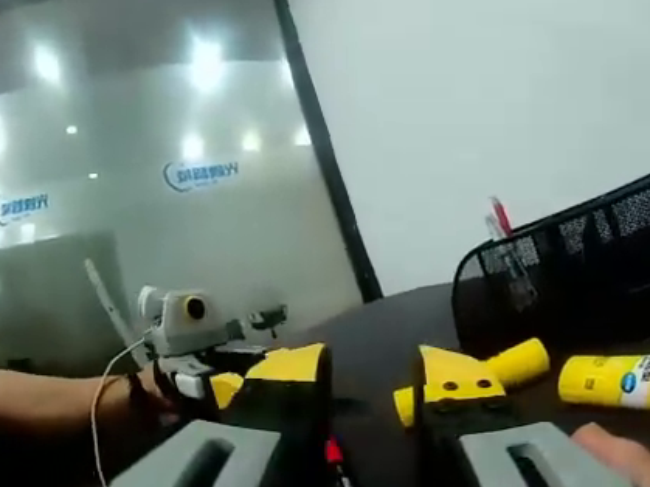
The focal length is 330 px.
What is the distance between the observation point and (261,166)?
1.04 metres

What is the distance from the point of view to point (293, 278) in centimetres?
101.8

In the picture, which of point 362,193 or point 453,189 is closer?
point 453,189

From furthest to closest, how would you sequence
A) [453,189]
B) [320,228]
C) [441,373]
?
[320,228] → [453,189] → [441,373]

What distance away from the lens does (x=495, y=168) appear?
603 millimetres

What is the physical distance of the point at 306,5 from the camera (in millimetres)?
1057

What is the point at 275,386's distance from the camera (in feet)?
0.29

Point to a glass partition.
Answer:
(101,183)

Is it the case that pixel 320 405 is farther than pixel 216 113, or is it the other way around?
pixel 216 113

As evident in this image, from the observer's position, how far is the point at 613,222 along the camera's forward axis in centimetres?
19.7

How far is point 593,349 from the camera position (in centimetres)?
17.4

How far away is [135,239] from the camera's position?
2.786 feet

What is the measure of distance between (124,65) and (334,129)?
824mm

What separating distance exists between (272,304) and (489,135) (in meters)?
0.75

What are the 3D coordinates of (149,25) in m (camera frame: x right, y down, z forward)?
(-0.737, -0.803, 0.950)

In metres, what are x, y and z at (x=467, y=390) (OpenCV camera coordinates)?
(0.038, 0.043, 0.080)

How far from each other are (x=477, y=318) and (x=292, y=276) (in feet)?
2.50

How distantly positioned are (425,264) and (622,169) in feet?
1.85
